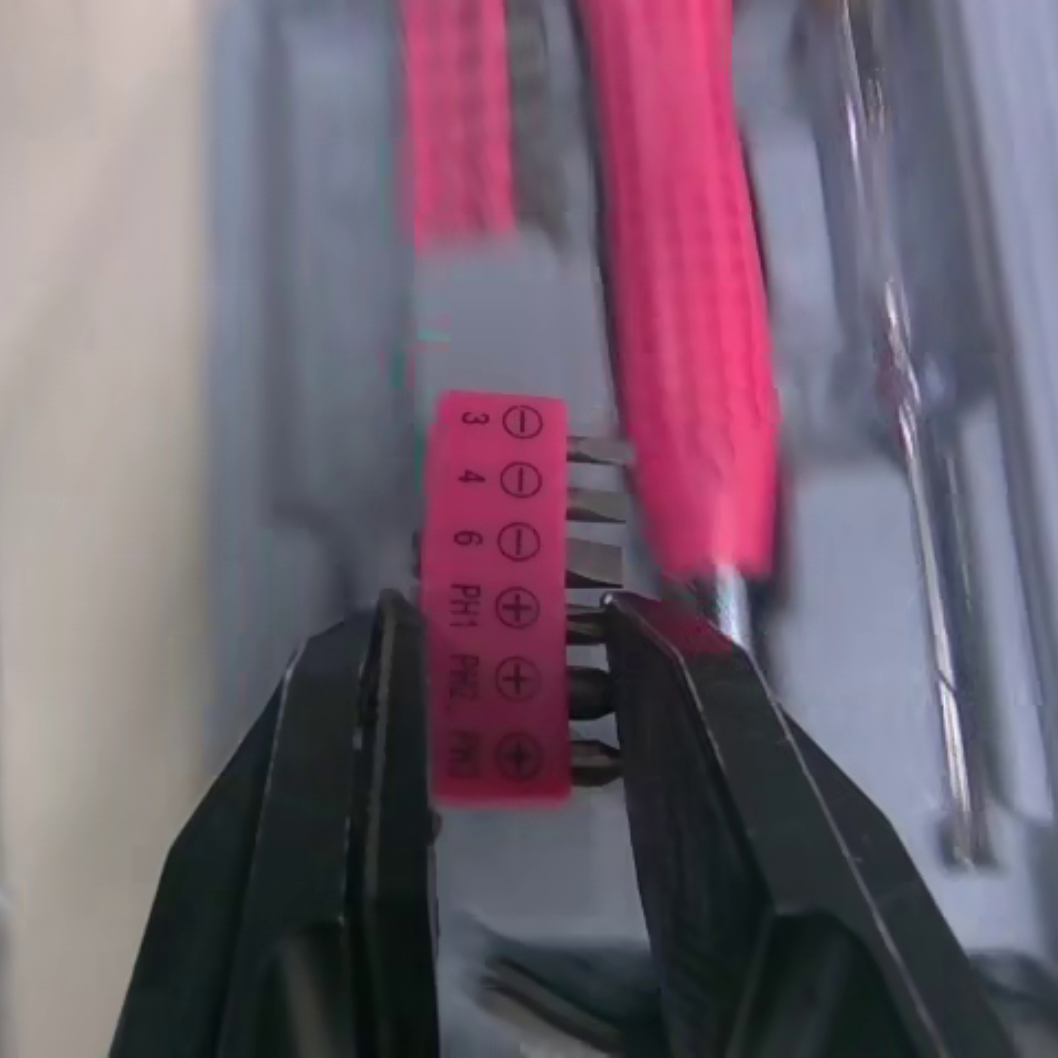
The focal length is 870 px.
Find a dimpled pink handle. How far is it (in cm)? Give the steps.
Position in the image: (682, 247)
Opposite edges: (611, 294), (762, 279)
Size in the image = √((762 - 611)² + (294 - 279)²) = 152 px
Real size ≈ 2.0 cm
Depth = focal length · real size / size in the image = 870 · 2.0 / 152 = 11.4 cm
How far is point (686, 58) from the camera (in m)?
0.119
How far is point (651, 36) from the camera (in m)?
0.121
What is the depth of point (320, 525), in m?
0.128
